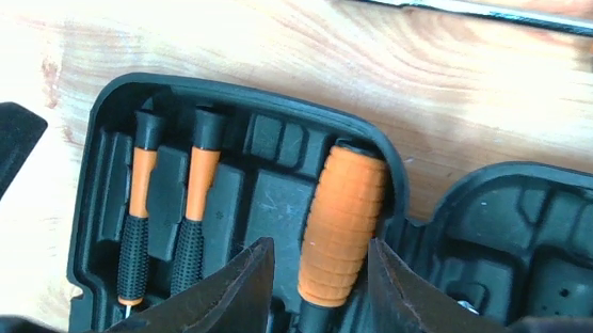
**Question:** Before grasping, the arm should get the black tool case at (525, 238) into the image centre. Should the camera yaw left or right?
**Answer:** Right

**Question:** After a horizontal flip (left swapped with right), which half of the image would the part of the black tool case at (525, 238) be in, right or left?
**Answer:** Left

